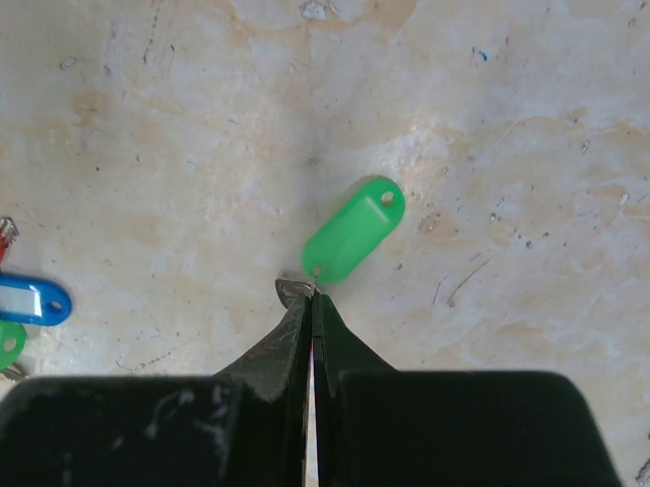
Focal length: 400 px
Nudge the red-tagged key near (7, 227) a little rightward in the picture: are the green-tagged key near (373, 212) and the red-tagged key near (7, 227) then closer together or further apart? Closer together.
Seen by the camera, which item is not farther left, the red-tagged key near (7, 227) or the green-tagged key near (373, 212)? The green-tagged key.
